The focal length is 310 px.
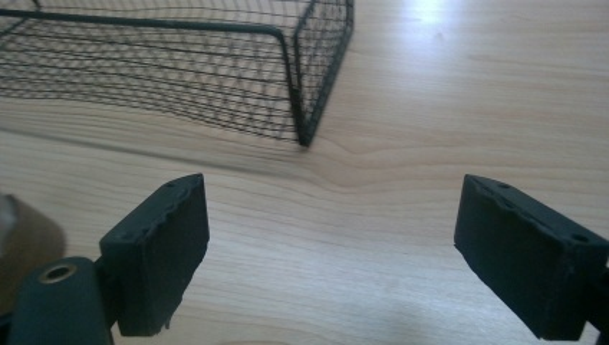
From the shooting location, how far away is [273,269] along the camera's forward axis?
0.496 feet

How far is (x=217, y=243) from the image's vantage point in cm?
16.3

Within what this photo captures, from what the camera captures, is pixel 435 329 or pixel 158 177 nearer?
pixel 435 329

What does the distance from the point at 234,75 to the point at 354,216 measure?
6.05 inches

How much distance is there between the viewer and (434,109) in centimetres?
20.3

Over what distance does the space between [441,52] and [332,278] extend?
194 mm

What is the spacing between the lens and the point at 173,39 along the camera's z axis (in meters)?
0.295

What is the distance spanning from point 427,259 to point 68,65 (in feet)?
1.127

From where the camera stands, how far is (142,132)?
0.221 meters

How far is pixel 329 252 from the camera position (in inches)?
6.05

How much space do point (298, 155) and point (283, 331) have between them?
9.8 cm

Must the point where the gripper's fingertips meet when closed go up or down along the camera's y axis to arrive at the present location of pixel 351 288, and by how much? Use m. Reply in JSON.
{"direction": "down", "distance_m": 0.046}

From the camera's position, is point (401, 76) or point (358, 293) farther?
point (401, 76)

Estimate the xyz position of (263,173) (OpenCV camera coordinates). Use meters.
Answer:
(-0.024, 0.001, 0.187)

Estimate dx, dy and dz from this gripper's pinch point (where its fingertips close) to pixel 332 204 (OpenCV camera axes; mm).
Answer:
(7, 11, 57)

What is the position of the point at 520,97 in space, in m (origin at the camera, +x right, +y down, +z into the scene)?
(0.141, -0.049, 0.202)

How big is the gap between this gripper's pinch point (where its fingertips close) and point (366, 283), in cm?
5.8

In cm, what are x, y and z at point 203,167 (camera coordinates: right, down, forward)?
(-6.3, -0.3, 19.6)

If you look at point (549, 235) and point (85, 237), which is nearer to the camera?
point (549, 235)

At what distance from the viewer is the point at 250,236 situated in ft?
0.536

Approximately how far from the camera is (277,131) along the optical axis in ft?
0.678

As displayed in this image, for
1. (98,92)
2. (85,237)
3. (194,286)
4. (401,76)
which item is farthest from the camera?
(98,92)

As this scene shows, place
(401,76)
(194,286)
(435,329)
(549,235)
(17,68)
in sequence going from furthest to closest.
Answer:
(17,68) > (401,76) > (194,286) > (435,329) > (549,235)

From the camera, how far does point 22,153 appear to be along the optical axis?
223mm

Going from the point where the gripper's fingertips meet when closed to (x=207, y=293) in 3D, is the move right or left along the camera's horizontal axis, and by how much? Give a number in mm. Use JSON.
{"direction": "left", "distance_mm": 55}

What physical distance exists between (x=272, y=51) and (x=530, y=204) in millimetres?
234

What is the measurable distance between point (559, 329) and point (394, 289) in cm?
8.0
